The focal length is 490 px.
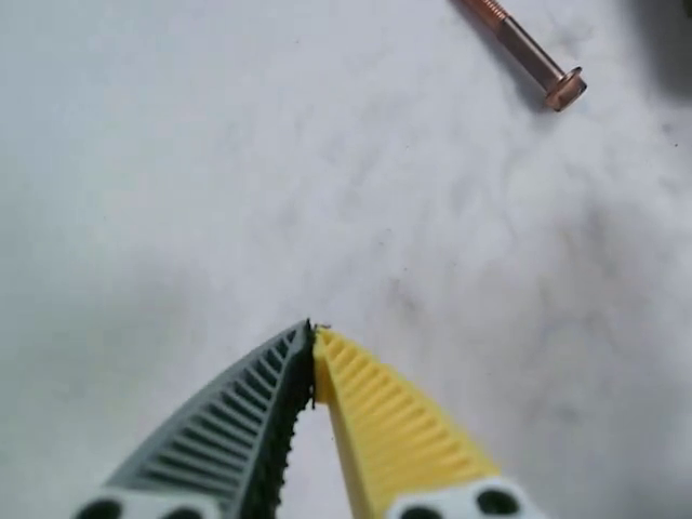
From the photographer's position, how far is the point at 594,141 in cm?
21.7

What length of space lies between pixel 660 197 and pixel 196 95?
0.696ft

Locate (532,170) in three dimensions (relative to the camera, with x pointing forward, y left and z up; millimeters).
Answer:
(217, -82, 40)

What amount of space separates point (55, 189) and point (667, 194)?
27.4cm

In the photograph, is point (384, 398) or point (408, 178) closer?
point (384, 398)

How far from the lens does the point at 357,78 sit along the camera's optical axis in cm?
22.1

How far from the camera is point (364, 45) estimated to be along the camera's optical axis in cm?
22.2

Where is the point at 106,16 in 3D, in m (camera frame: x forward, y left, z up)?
(0.227, 0.112, 0.113)

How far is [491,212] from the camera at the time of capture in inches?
8.55

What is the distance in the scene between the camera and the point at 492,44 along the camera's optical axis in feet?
0.72

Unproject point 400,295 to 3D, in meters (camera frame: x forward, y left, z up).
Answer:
(0.217, -0.024, -0.016)

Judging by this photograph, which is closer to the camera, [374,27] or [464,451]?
[464,451]

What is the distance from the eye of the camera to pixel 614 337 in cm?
21.4

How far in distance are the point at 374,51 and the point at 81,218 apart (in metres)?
0.15

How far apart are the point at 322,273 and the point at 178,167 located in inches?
3.21

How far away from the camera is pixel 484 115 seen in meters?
0.22

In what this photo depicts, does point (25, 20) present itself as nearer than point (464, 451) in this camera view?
No

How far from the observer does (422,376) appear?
8.51 inches

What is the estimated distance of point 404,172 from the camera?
219 millimetres

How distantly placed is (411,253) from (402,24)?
10.4 cm

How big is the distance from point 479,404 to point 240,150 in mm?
156
